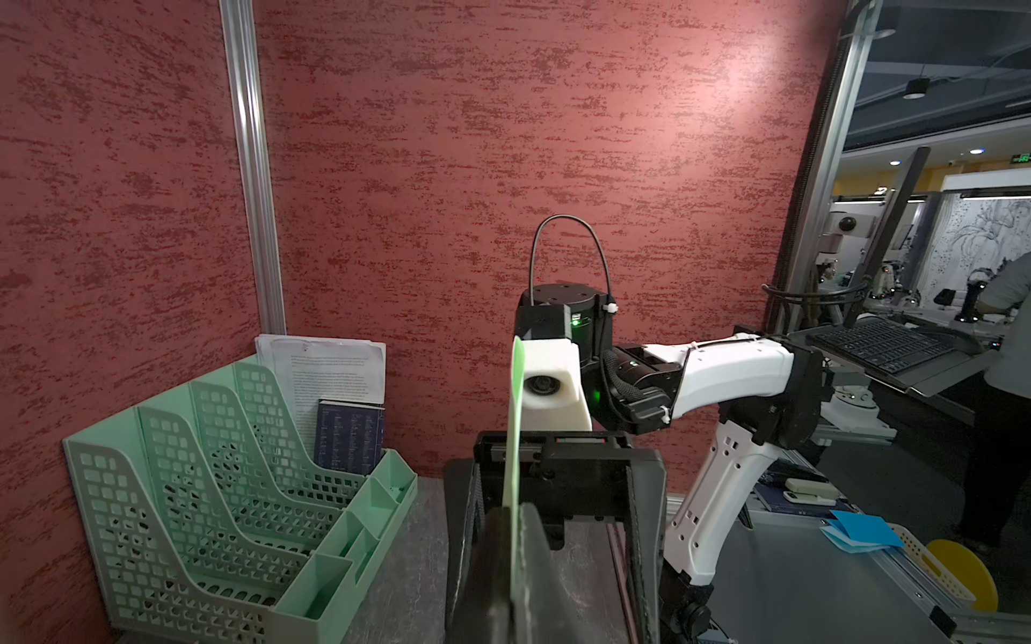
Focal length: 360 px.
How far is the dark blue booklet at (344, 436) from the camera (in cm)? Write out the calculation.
Real size ≈ 13.2 cm
Opposite edges: (316, 434), (383, 440)
Apparent size = √((383 − 316)² + (440 − 434)²) = 67 px
Depth = focal length × real size / apparent size = 360 × 13.2 / 67 = 70.9 cm
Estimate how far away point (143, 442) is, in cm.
52.0
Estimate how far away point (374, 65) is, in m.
0.647
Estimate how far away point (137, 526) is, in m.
0.456
